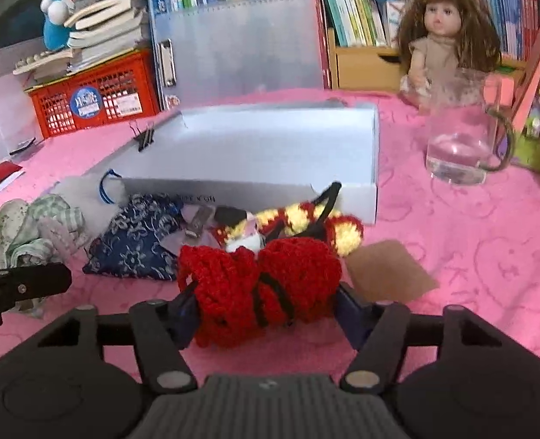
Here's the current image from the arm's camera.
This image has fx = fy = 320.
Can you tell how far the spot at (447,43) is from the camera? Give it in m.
0.422 m
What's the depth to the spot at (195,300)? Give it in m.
0.117 m
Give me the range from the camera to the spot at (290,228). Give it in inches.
8.5 in
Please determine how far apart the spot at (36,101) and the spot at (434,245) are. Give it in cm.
90.9 cm
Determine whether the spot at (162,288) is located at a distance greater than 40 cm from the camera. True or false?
False
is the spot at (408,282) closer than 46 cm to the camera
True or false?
True
